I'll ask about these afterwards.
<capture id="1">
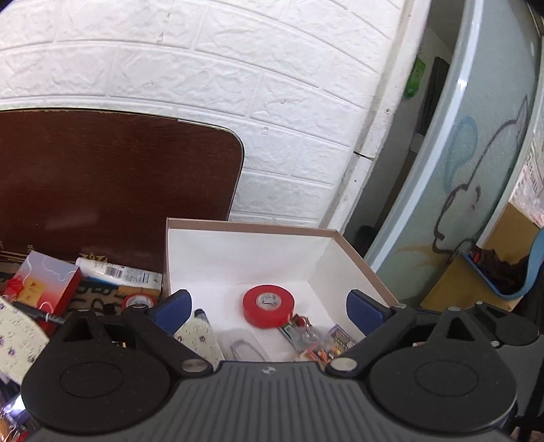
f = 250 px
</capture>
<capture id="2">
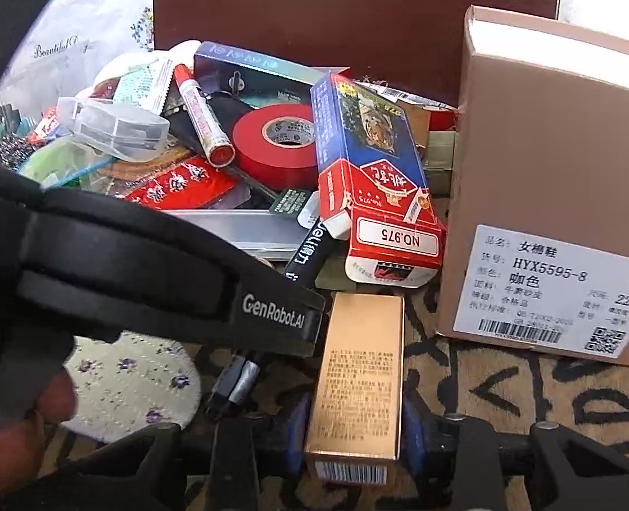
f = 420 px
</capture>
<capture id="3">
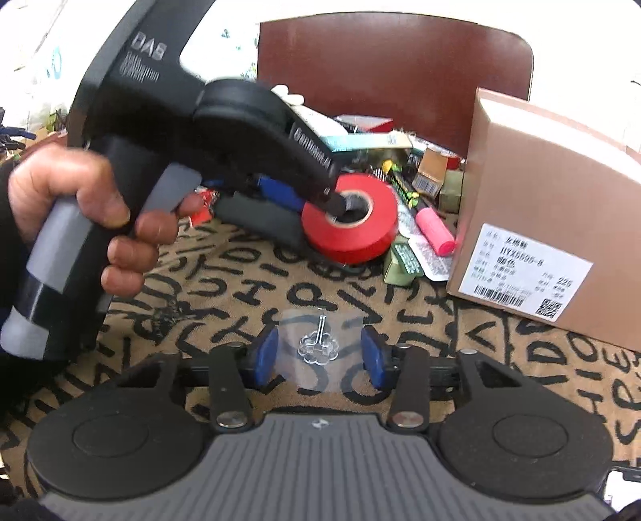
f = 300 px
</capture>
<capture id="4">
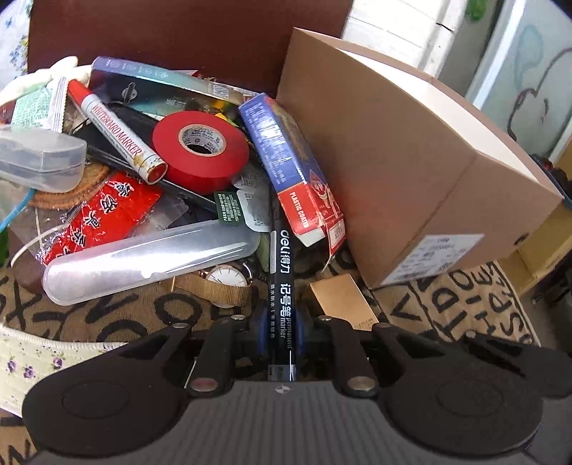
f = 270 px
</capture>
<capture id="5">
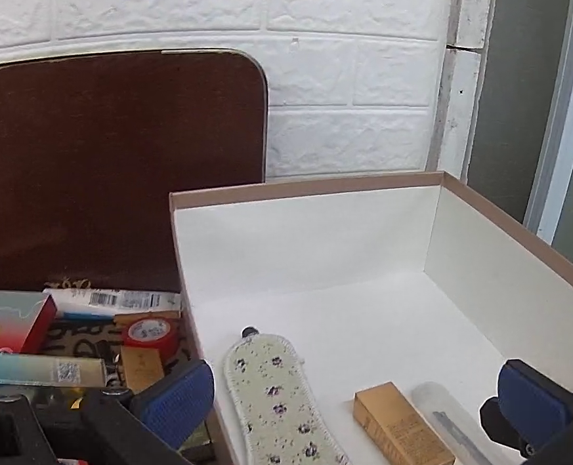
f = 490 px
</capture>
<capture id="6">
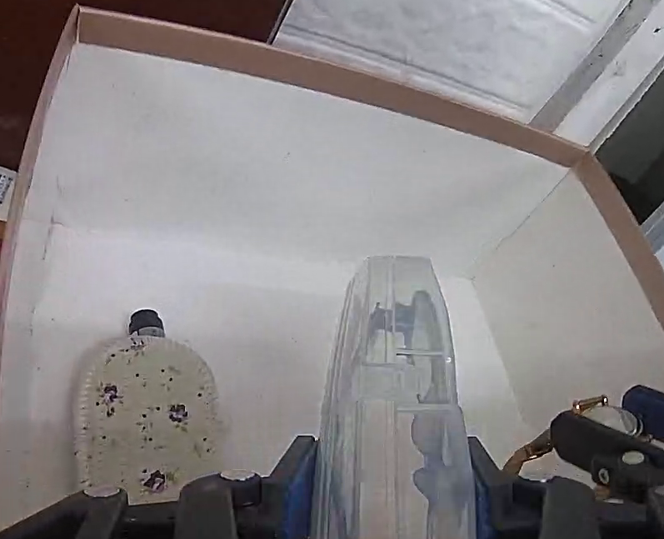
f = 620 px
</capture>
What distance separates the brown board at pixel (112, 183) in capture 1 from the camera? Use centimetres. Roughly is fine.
27 centimeters
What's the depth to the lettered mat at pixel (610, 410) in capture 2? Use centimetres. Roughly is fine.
14 centimeters
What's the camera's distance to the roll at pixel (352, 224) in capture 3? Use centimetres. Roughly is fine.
21 centimeters
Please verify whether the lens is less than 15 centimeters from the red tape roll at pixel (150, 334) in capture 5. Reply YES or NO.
NO
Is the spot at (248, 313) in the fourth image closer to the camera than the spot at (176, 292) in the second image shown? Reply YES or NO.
NO
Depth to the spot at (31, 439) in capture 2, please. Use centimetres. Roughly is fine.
8 centimeters
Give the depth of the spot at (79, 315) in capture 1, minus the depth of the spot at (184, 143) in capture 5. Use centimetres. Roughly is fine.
-34 centimeters
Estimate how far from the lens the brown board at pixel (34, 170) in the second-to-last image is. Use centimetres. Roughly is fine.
39 centimeters
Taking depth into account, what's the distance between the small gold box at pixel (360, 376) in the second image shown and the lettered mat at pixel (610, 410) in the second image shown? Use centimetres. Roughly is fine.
11 centimeters
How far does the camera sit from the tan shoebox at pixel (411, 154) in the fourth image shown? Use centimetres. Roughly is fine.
13 centimeters
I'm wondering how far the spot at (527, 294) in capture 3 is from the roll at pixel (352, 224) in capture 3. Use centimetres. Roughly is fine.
13 centimeters
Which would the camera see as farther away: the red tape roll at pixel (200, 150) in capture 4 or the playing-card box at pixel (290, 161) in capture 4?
the red tape roll
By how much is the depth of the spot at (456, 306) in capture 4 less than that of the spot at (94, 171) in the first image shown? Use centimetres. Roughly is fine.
6 centimeters
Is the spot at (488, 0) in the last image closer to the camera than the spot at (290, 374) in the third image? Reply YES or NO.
NO
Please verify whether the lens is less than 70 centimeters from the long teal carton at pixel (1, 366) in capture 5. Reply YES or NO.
YES
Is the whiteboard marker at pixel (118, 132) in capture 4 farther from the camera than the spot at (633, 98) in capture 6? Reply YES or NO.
NO
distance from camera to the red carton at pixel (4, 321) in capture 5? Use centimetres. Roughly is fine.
35 centimeters
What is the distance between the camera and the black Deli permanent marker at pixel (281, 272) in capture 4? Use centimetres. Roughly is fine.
14 centimeters
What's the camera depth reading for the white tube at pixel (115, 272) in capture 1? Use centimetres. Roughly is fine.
31 centimeters
